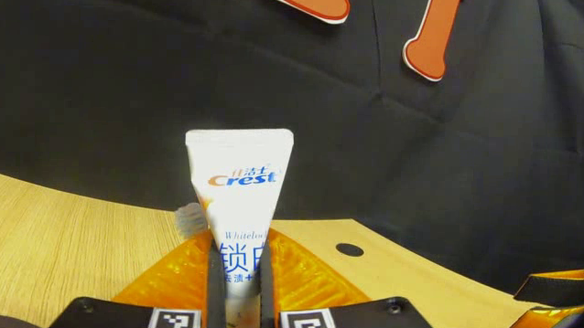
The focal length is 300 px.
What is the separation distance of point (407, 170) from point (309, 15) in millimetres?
485

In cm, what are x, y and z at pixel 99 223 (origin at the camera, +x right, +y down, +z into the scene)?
(-28.4, 12.1, 37.4)

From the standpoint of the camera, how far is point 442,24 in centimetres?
55.0

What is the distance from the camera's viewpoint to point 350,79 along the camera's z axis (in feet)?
1.626

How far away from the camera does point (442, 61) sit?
59.4 centimetres

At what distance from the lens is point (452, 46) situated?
1.947ft

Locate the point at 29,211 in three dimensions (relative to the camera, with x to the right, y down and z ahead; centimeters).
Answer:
(-36.4, 10.7, 29.5)

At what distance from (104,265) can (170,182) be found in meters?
0.191

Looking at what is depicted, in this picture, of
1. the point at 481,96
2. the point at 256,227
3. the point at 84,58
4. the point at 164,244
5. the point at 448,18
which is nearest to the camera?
the point at 256,227

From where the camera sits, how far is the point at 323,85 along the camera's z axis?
47.8 cm

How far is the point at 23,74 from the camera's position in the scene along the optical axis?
24.9 cm

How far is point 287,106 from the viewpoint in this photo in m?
0.466

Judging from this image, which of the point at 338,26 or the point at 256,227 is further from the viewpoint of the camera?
the point at 338,26

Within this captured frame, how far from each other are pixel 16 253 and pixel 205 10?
444 mm

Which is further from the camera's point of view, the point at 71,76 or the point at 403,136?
the point at 403,136

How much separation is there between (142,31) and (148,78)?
74mm

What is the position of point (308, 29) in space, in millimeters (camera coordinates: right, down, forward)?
(32, -235, 413)

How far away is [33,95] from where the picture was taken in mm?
271

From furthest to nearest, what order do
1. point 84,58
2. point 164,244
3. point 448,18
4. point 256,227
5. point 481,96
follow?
point 481,96 → point 448,18 → point 164,244 → point 84,58 → point 256,227

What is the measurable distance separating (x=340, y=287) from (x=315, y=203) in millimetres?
528

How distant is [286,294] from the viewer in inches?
3.54

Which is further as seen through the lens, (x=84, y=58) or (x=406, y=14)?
(x=406, y=14)

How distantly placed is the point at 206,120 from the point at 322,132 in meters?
0.215
